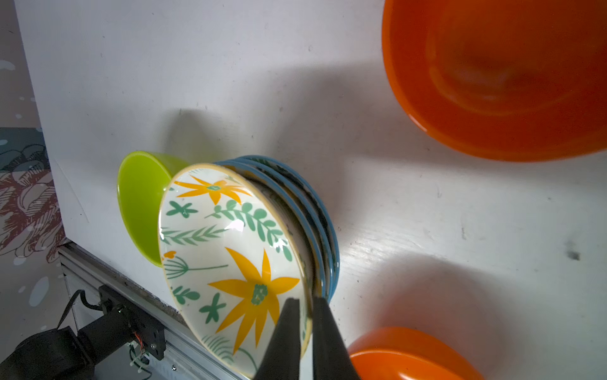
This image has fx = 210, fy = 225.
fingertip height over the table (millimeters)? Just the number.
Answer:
96
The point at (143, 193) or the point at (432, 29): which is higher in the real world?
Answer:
point at (143, 193)
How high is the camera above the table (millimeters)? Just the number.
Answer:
169
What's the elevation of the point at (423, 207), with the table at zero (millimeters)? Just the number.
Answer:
0
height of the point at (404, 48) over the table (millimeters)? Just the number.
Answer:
40
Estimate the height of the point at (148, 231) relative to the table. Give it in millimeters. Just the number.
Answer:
45
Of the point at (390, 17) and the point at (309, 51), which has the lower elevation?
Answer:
point at (309, 51)
